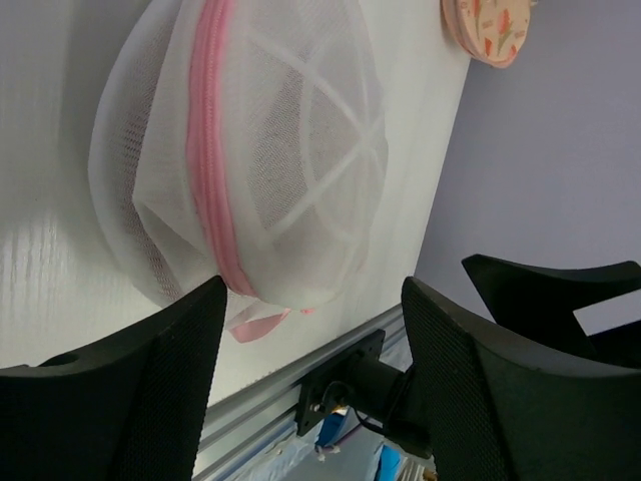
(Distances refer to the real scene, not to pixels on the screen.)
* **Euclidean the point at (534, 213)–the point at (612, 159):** 12.6 centimetres
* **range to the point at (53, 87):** 14.1 centimetres
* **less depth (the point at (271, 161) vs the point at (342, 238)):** the point at (271, 161)
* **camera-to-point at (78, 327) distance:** 17.4 centimetres
